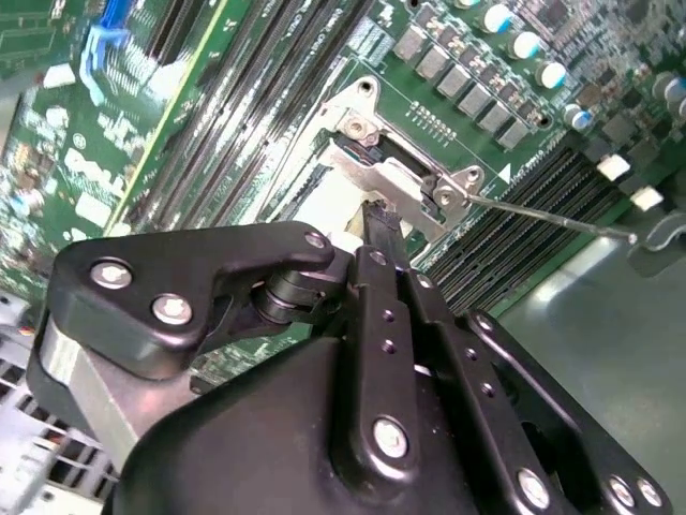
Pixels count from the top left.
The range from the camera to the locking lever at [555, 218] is 13.0 centimetres.
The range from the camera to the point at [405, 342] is 8.9 centimetres.
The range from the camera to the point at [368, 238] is 14.1 centimetres.
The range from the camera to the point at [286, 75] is 15.6 centimetres.
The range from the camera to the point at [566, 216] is 18.0 centimetres.
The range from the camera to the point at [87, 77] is 14.6 centimetres.
